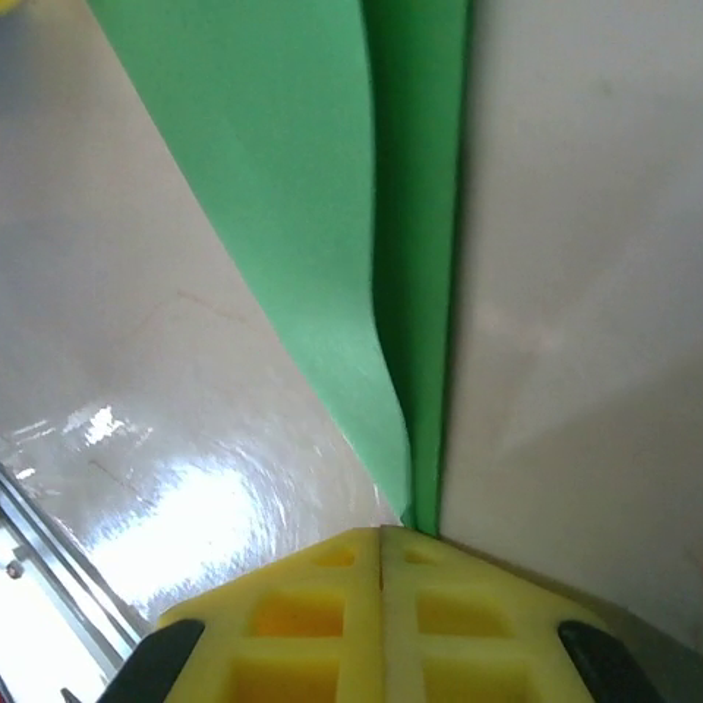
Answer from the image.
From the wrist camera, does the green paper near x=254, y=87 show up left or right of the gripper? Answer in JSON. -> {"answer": "left"}
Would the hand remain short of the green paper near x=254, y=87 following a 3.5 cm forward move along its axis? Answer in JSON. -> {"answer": false}
